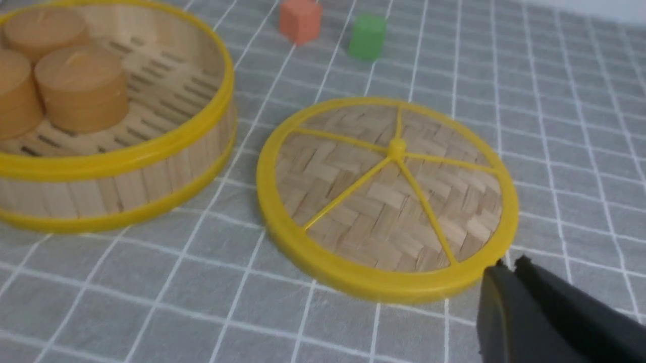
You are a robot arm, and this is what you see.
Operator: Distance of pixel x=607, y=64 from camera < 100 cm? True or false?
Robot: True.
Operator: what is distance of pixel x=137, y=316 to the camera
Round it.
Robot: 30 cm.
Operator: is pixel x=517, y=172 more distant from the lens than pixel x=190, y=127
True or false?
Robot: True.
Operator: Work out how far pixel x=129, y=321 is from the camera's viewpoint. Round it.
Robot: 30 cm.
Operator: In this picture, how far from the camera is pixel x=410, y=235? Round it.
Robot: 35 cm.
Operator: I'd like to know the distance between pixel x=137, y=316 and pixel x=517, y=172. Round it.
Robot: 36 cm.
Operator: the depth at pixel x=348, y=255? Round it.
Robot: 33 cm.
